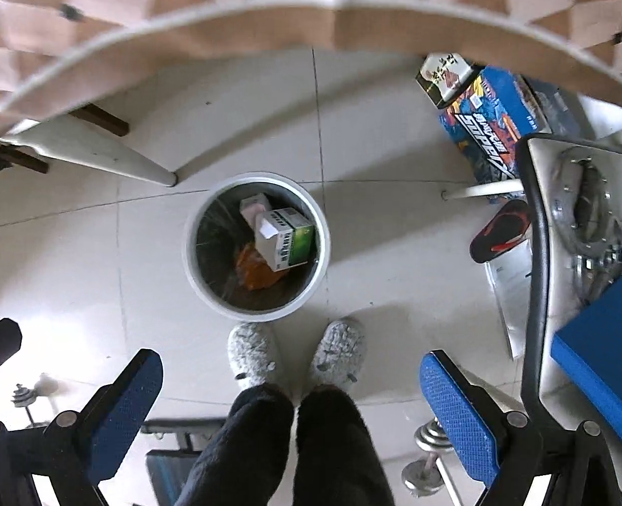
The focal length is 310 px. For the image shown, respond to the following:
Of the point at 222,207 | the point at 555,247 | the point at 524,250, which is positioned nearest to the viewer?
the point at 555,247

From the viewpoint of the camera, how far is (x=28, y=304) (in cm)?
78.4

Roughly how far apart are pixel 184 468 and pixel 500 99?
117.5 centimetres

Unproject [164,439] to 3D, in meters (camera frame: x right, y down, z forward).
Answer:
(-0.448, 0.579, 0.760)

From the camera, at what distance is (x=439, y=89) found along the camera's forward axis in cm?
66.2

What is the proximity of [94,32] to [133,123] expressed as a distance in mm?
811

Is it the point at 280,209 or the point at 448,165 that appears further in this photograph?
the point at 448,165

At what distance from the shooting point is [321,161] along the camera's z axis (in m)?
0.764

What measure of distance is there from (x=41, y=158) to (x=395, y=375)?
1.366m

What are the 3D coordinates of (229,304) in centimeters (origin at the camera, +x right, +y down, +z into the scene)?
(-14.0, 8.8, 51.7)

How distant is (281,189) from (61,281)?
841 mm

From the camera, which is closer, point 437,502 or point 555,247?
point 555,247

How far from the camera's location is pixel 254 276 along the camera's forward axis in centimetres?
63.5

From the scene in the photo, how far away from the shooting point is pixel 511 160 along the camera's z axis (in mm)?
552

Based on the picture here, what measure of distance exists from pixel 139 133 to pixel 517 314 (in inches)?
47.64

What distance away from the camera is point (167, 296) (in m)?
0.776

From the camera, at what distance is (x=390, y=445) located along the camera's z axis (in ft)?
2.512

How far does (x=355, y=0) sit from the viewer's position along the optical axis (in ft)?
0.423

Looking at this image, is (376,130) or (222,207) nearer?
(222,207)

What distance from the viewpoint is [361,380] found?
768mm

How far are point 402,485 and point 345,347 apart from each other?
0.568 meters

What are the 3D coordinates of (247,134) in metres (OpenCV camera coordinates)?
(-0.163, -0.313, 0.766)

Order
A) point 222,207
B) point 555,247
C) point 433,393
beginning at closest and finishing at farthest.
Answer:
point 433,393 → point 555,247 → point 222,207
